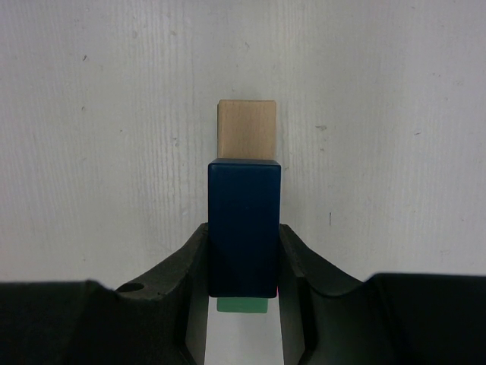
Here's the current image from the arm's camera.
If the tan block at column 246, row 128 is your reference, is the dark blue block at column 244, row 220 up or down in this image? down
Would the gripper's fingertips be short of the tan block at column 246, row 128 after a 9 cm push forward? no
